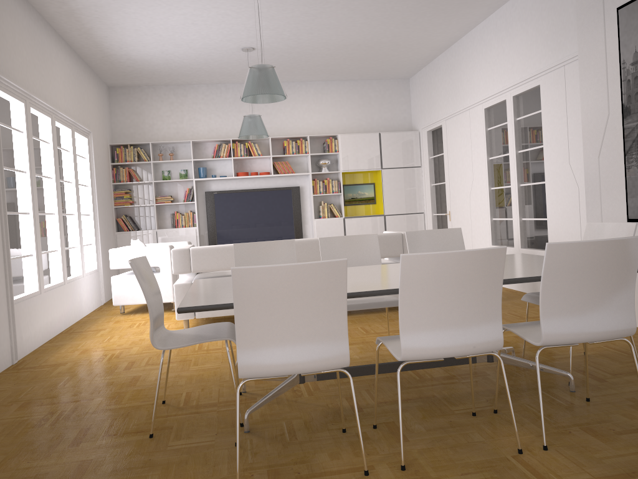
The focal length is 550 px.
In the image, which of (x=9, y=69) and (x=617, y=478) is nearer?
(x=617, y=478)

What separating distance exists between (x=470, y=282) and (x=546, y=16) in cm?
464

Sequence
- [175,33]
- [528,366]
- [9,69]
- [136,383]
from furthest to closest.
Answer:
[175,33]
[9,69]
[136,383]
[528,366]

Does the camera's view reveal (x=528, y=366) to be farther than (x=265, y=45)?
No

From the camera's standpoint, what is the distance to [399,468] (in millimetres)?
2378

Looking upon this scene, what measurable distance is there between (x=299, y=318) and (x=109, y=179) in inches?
299

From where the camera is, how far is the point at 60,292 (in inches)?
241

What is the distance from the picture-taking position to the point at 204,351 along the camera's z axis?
473cm

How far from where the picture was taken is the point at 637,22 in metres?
4.36

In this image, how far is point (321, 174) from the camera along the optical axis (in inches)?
393

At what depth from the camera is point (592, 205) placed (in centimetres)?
507

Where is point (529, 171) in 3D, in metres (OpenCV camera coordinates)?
(2.47, -0.67, 6.49)

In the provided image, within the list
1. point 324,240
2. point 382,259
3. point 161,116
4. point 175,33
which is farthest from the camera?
point 161,116

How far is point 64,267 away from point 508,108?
220 inches

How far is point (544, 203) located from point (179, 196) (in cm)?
600

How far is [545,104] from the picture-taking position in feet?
19.7

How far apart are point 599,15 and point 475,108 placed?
2874 millimetres

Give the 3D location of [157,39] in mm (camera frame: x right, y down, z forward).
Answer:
(-2093, -2445, 7179)

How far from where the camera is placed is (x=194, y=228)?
9368 millimetres

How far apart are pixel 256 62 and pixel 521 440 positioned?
7165 mm

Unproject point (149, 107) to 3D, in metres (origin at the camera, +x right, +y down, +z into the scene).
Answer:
(-2.93, -2.08, 9.57)

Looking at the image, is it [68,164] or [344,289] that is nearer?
[344,289]

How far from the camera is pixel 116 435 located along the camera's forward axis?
2.97 m
